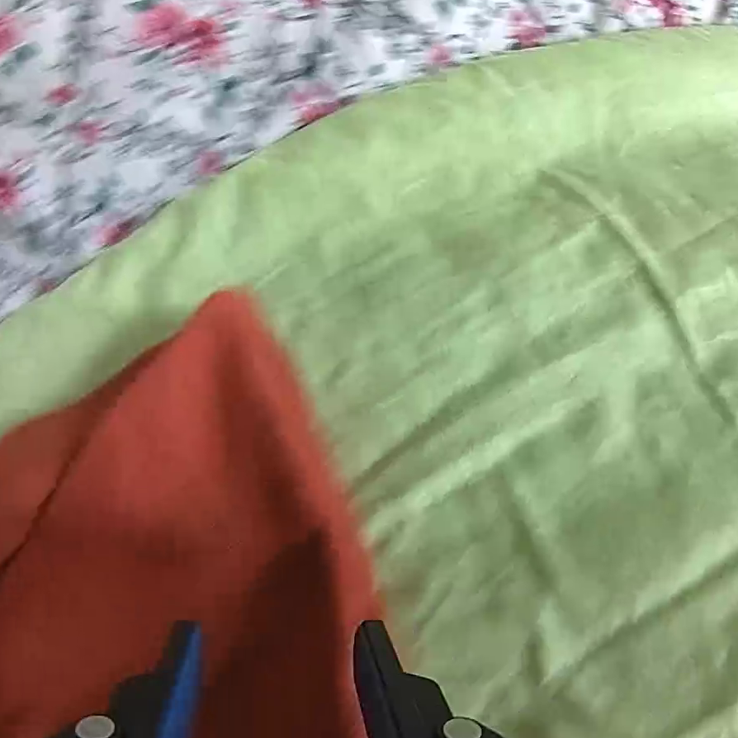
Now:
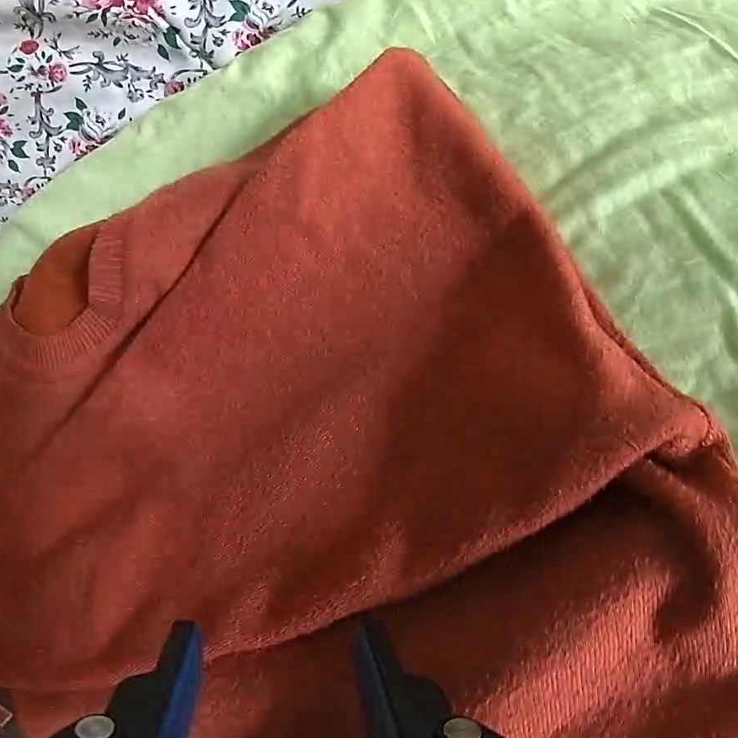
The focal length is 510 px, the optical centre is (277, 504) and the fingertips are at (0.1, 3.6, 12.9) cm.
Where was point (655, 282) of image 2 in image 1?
[456, 601]
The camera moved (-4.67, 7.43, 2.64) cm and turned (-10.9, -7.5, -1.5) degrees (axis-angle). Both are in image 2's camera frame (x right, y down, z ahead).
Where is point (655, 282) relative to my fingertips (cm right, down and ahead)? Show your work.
Match in image 1: (456, 601)
Lens distortion: too large to triangulate
Depth ≈ 11.7 cm
Right of the camera ≈ 12.0 cm
Down from the camera ≈ -7.1 cm
From the fingertips = (right, down, depth) - fingertips = (12.0, -7.1, 11.7) - (0.1, 3.6, 12.9) = (11.9, -10.7, -1.2) cm
Between the fingers? no
